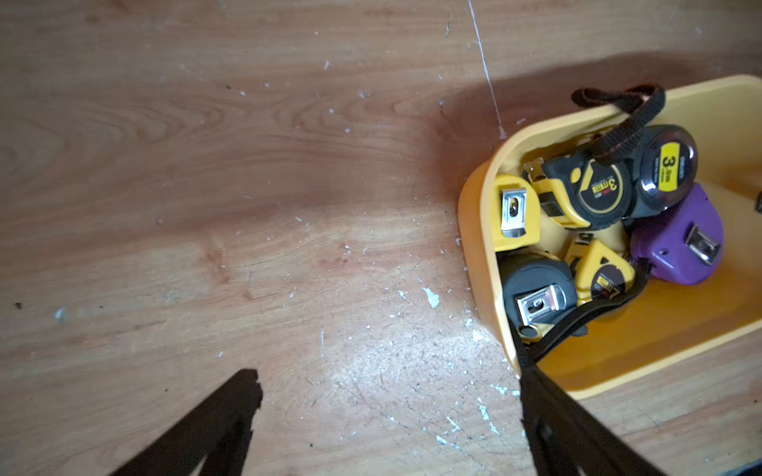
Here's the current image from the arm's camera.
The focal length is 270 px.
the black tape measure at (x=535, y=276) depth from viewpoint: 17.8 cm
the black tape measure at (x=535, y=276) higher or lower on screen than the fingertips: higher
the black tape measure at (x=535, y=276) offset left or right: 10.2 cm right
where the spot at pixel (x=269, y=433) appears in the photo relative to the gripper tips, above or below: below
